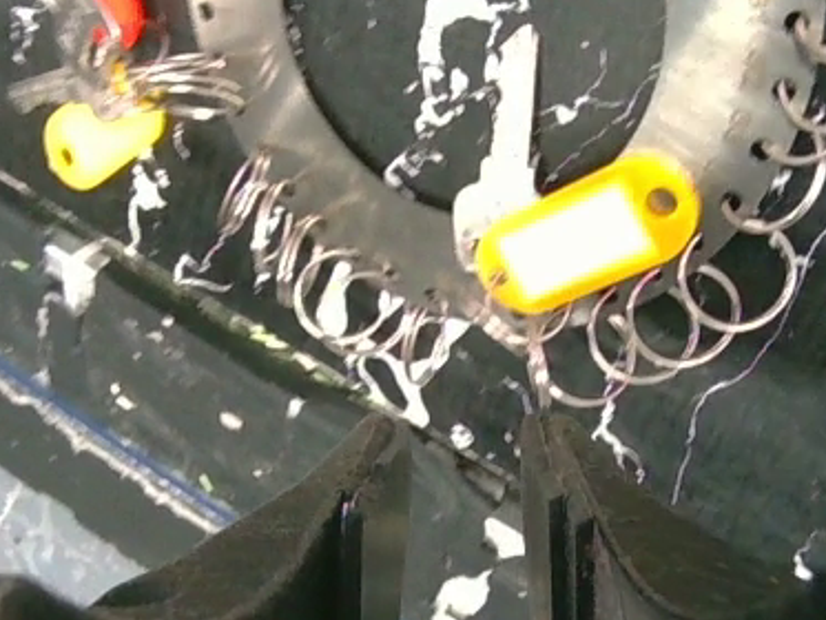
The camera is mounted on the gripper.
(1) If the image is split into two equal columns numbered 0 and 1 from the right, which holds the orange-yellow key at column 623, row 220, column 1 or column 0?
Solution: Column 0
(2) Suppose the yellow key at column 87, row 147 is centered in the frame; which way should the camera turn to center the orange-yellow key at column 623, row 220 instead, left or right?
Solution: Right
